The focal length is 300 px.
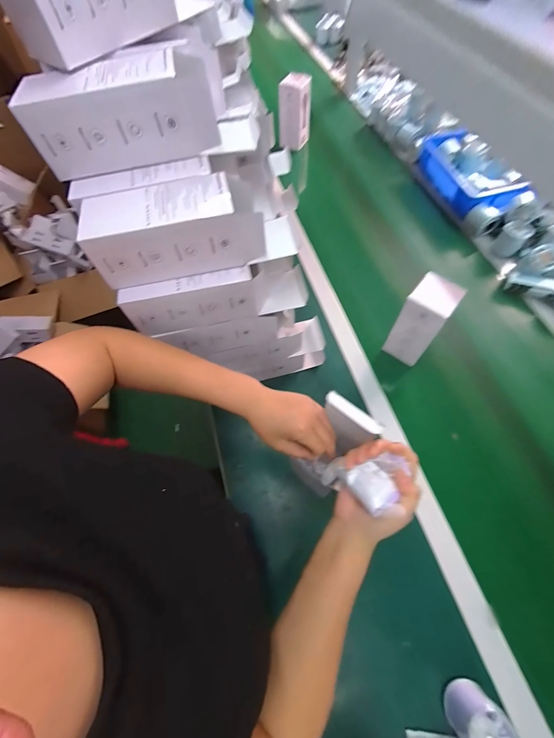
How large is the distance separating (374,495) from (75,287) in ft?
4.93

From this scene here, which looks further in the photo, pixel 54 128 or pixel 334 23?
pixel 334 23

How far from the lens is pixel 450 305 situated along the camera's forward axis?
1.593 ft

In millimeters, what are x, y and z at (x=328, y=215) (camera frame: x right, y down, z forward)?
(180, -540, 1045)

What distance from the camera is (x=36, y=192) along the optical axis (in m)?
1.46

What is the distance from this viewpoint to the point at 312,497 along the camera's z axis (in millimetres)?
499

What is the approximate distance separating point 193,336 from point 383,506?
32.3 cm

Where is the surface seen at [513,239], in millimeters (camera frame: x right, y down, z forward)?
(562, -307, 703)

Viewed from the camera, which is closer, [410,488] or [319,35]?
[410,488]

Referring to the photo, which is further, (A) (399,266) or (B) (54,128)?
(A) (399,266)

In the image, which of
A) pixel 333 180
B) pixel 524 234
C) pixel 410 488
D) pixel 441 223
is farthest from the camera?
pixel 333 180

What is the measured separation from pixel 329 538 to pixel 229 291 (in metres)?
0.31

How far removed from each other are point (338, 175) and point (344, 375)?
2.725ft

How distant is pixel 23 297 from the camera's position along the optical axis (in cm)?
127.0

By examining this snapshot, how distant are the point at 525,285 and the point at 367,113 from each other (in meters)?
0.91

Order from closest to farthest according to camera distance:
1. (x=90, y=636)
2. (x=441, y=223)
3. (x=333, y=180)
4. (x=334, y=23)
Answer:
(x=90, y=636) → (x=441, y=223) → (x=333, y=180) → (x=334, y=23)

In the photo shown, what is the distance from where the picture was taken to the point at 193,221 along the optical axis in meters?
0.31

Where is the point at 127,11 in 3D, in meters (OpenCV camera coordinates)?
(-0.157, -0.377, 0.312)

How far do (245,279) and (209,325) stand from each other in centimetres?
9.3

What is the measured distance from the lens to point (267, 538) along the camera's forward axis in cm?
47.3

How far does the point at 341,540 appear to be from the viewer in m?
0.30

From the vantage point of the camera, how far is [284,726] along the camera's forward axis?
9.57 inches

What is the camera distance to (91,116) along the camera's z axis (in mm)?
296
